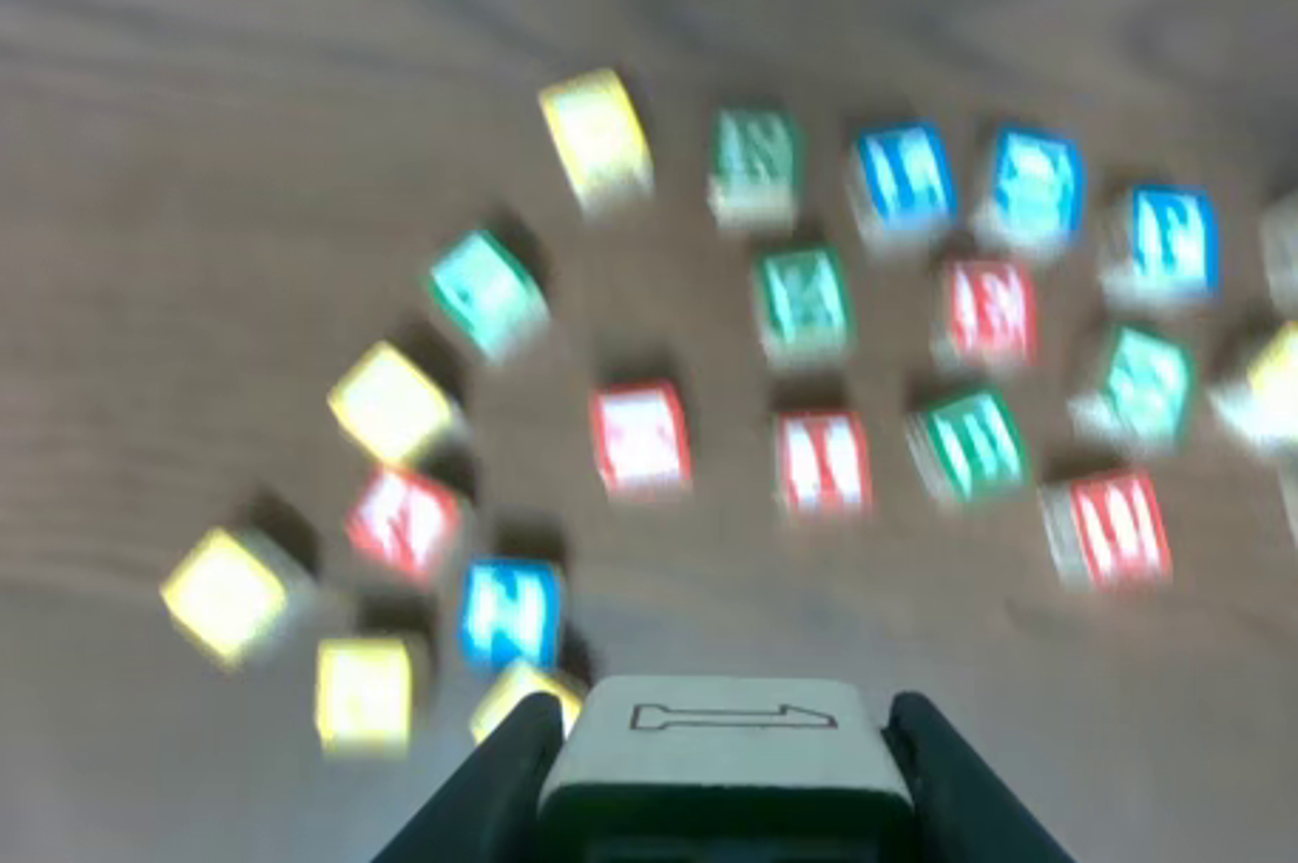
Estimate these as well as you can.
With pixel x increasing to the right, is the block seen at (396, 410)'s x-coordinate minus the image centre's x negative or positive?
negative

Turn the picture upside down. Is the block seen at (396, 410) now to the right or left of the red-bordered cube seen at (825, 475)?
right

